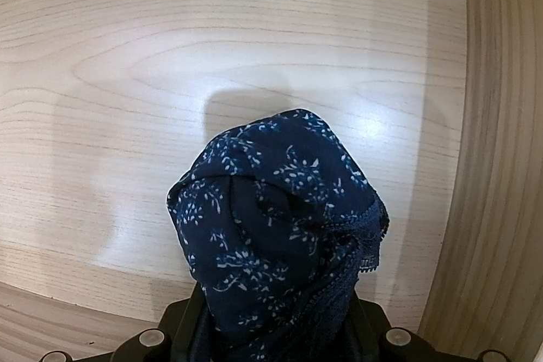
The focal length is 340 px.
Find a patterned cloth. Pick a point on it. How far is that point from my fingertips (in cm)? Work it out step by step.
Where the fingertips would meet: at (274, 279), depth ≈ 12.9 cm
Patterned cloth: at (279, 220), depth ≈ 8.9 cm
Ahead = object depth - fingertip depth = 8.9 - 12.9 = -4.0 cm
Right of the fingertips ≈ 0.1 cm
Down from the fingertips ≈ -2.8 cm
Straight-line distance = √(ahead² + right² + down²) = √((-4.0)² + 0.1² + (-2.8)²) = 4.9 cm
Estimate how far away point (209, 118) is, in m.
0.131
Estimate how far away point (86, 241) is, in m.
0.140
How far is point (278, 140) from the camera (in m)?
0.092
